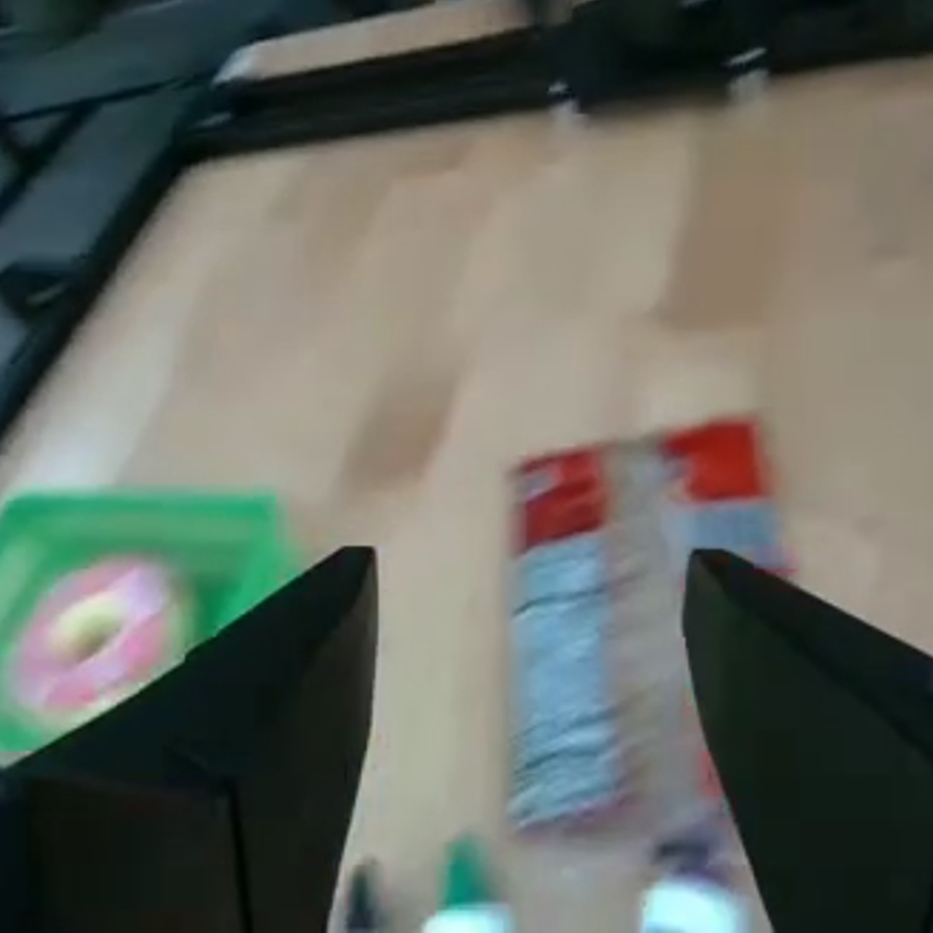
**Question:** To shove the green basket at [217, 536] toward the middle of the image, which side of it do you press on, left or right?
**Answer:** Left.

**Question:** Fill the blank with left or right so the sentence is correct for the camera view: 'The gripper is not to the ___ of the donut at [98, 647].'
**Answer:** Left.

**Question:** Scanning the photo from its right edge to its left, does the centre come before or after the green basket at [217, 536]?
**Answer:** Before.

